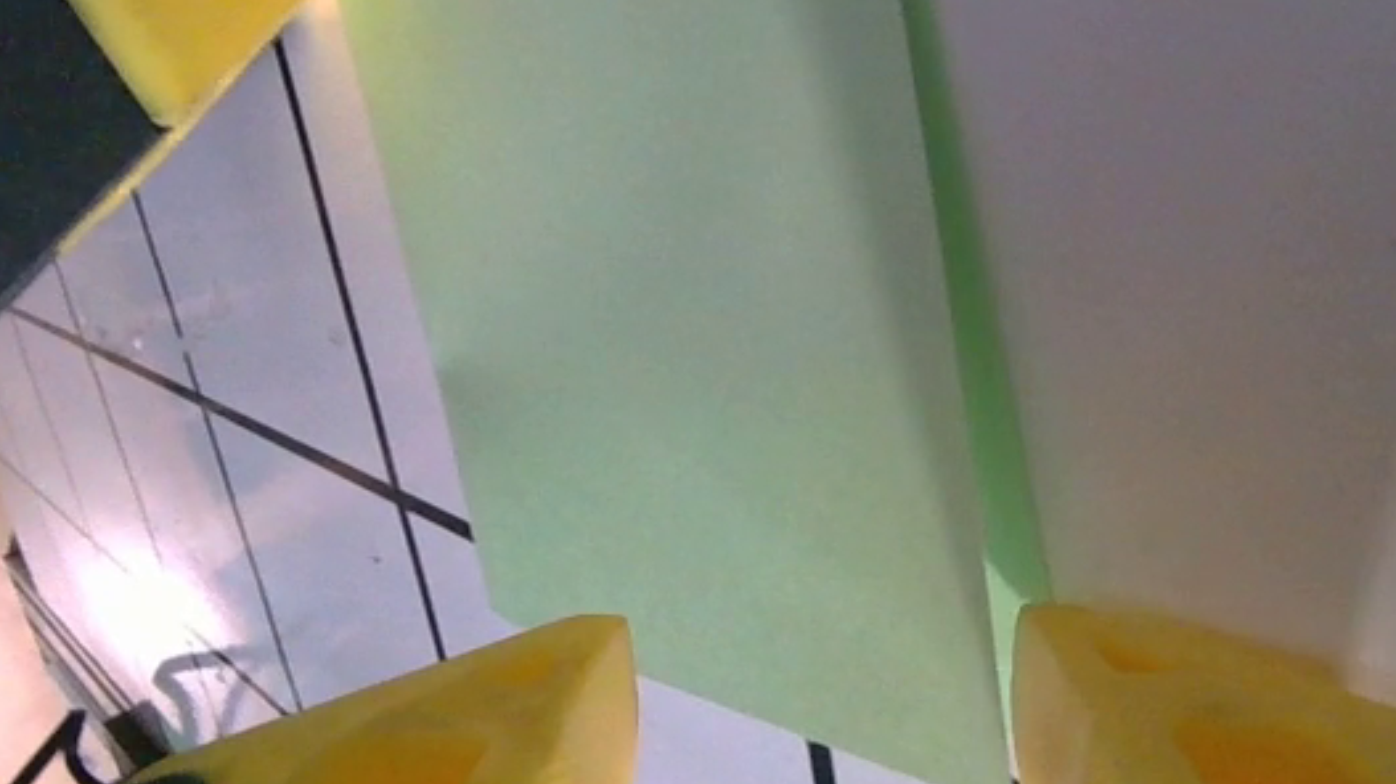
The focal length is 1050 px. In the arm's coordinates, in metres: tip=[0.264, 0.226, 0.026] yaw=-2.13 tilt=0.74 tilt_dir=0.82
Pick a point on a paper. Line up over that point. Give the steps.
Paper: pixel (623, 3)
Where the gripper would land: (929, 579)
Error right in the image ≈ -0.038 m
Error up in the image ≈ 0.055 m
Image right, in the arm's axes = (cos(yaw), sin(yaw)) = (cos(-2.13), sin(-2.13)) = (-0.531, -0.848)
Image up, in the arm's axes = (-sin(yaw), cos(yaw)) = (0.848, -0.531)
Move = error right × image right + error up × image up = -0.038 × (-0.531, -0.848) + 0.055 × (0.848, -0.531) = (0.067, 0.003) m
Target = tip + move = (0.264, 0.226) + (0.067, 0.003) = (0.331, 0.229) m
Length of the move = √(0.067² + 0.003²) = 0.067 m
Lined up to begin with (within 0.02 m)? 0.067 ≥ 0.02, so no
